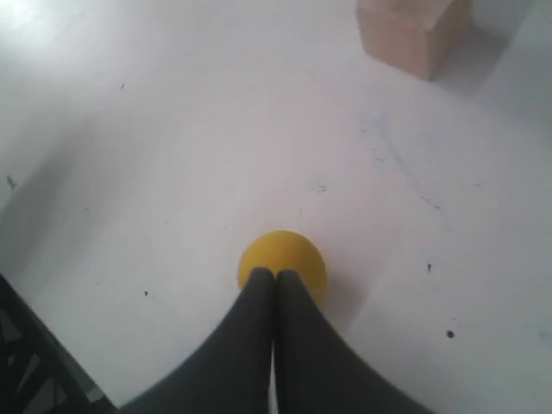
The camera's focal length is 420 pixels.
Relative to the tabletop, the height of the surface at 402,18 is 60 mm.
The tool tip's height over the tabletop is 192 mm.
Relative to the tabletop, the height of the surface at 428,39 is 52 mm.
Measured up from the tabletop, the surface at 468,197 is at 0 mm.
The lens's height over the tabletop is 309 mm.
